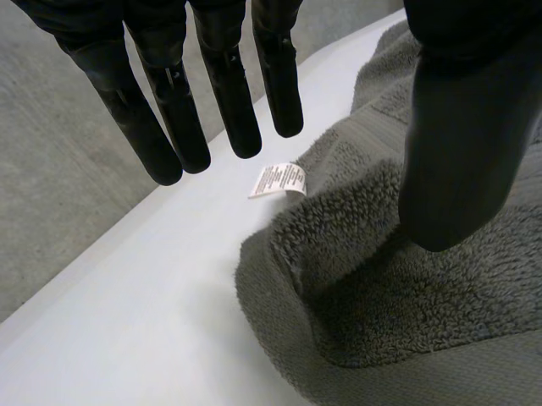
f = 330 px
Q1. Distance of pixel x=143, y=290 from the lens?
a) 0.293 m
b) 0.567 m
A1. a) 0.293 m

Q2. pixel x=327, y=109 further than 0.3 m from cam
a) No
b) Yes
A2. b) Yes

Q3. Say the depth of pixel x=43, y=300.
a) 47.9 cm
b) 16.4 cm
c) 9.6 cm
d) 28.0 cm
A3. a) 47.9 cm

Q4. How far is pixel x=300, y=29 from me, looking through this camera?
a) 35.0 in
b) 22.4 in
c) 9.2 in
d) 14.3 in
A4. a) 35.0 in

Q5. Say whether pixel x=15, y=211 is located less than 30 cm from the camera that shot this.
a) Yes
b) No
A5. b) No

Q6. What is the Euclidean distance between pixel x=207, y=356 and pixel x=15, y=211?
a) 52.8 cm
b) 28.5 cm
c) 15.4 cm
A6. a) 52.8 cm

